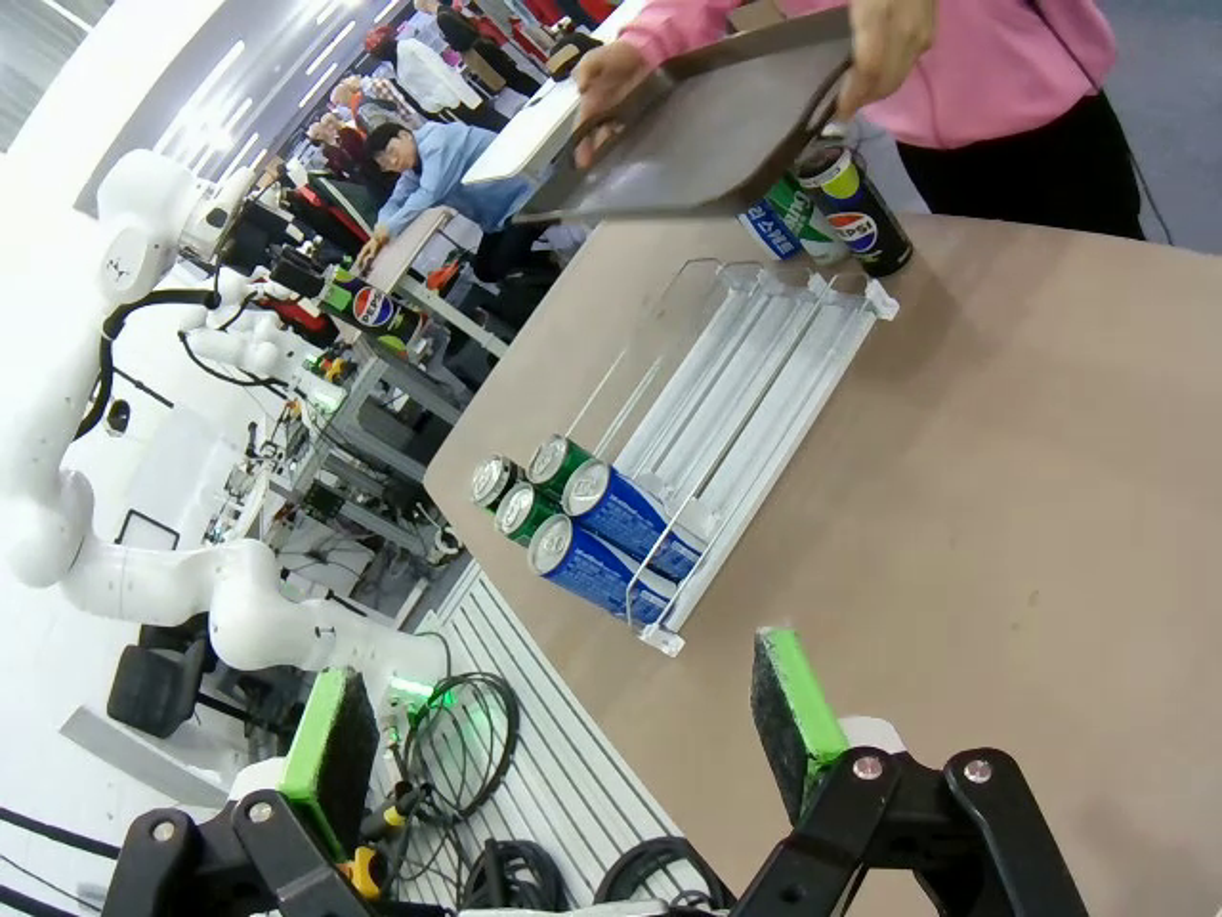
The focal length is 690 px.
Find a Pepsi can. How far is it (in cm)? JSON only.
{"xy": [569, 554], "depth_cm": 53.0}
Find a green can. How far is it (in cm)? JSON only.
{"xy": [524, 511], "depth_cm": 59.9}
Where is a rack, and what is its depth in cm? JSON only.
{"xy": [711, 400], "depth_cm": 71.3}
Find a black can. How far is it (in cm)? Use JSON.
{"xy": [833, 180], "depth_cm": 54.6}
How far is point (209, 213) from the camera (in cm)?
63.8
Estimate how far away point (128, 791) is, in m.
2.316
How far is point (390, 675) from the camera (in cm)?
101.0
